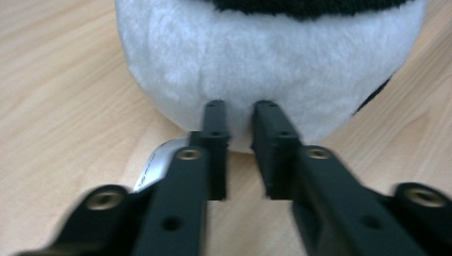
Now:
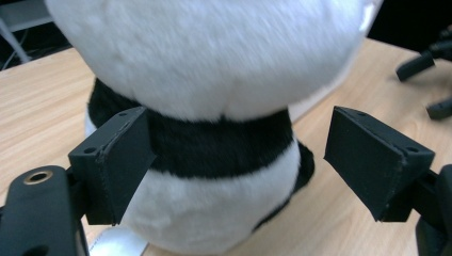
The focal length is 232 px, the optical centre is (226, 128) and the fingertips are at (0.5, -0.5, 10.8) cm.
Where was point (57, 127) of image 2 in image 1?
[72, 35]
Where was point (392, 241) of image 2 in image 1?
out of view
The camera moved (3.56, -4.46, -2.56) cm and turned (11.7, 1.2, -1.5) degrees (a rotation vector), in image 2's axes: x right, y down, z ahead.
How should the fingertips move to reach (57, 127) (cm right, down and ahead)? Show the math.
In image 1: (72, 35)
Lens distortion: small
With the camera's turn undone = (72, 35) rotated by (-11.7, -1.2, 1.5) degrees = (76, 82)
Parallax in y = 82 - 127 = -45 px
Pixels from centre = 82 - 128 = -46 px
Depth = (focal length · move down - pixels from centre · move ahead) / parallax = (232 · (-4.46) - (-46) · (-2.56)) / (-45) = (-1034.72 - 117.76) / (-45) = -1152.48 / (-45) = 25.6 cm
Right of the camera ≈ -18.9 cm
Down from the camera ≈ -0.1 cm
From the fingertips = (right, down, depth) - fingertips = (-18.9, -0.1, 25.6) - (0.5, -0.5, 10.8) = (-19.4, 0.4, 14.8) cm
Would closing now pinch that exact spot? no
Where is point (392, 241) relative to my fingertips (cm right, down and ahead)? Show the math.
In image 1: out of view, so can't triangulate
Depth by eye ≈ 17.5 cm
Right of the camera ≈ 12.7 cm
Down from the camera ≈ 8.6 cm
From the fingertips = (right, down, depth) - fingertips = (12.7, 8.6, 17.5) - (0.5, -0.5, 10.8) = (12.2, 9.1, 6.7) cm
Would closing now pinch that exact spot? no
